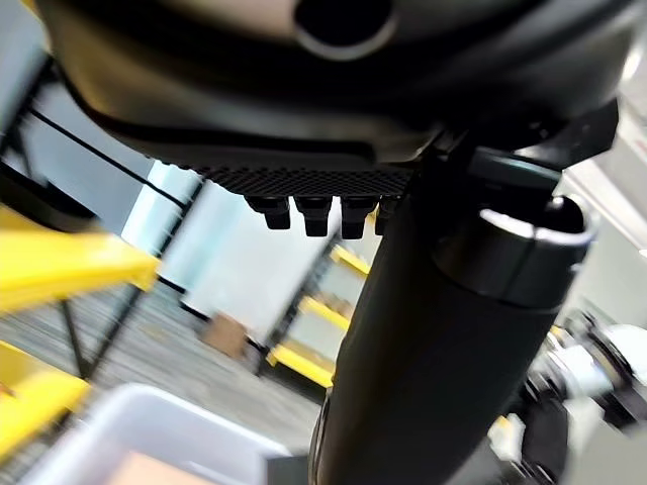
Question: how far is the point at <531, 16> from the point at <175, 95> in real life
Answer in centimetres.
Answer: 4.7

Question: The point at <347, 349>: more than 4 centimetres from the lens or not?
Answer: Yes

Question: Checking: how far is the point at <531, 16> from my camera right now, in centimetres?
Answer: 3.6

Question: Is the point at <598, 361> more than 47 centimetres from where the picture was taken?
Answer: No

